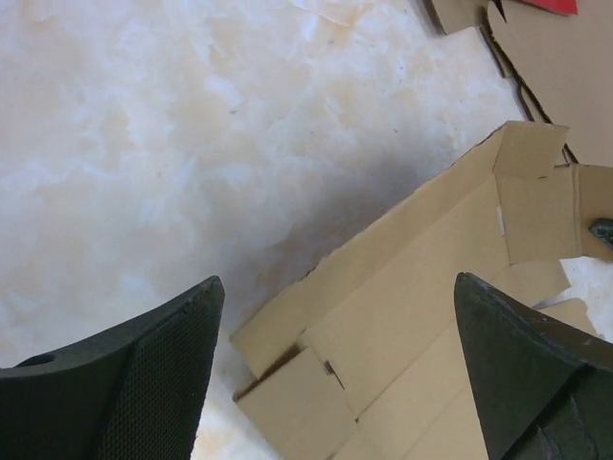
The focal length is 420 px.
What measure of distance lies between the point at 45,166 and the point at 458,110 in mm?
311

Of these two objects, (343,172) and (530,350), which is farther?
(343,172)

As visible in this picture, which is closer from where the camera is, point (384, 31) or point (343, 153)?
point (343, 153)

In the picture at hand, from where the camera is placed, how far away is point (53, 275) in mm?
228

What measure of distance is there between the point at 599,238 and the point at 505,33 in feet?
0.73

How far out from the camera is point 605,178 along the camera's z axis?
25.1cm

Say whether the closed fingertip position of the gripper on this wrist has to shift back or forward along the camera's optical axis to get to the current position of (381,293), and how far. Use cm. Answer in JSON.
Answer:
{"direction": "forward", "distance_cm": 12.1}

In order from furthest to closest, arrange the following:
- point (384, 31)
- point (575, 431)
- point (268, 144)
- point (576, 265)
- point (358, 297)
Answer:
1. point (576, 265)
2. point (384, 31)
3. point (268, 144)
4. point (358, 297)
5. point (575, 431)

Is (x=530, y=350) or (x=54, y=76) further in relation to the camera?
(x=54, y=76)

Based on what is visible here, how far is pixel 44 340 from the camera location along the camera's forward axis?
0.22m

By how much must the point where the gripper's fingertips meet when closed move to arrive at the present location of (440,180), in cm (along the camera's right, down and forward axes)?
(6.6, -4.8, 8.9)

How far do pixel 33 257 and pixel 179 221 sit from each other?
0.07m

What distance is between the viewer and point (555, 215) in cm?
28.6

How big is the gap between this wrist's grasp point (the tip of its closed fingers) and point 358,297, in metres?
0.12

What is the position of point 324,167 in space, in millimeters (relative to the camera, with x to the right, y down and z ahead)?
(13, -45, 299)

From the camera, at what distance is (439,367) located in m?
0.31

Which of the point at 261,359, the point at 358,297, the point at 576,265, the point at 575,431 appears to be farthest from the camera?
the point at 576,265

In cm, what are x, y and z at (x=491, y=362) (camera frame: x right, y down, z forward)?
(5.1, 3.7, 11.0)

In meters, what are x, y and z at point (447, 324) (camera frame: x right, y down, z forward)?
(0.110, 0.073, 0.313)

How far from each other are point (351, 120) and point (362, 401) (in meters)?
0.20

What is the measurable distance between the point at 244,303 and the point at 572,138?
368 mm

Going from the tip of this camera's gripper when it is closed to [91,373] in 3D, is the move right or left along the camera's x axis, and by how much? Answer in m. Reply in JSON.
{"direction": "left", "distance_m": 0.049}

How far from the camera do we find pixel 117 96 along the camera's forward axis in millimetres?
252

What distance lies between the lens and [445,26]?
34.6 centimetres

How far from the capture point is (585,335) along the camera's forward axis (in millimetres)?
86

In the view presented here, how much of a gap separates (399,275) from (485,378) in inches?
6.31

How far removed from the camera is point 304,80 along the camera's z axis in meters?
0.30
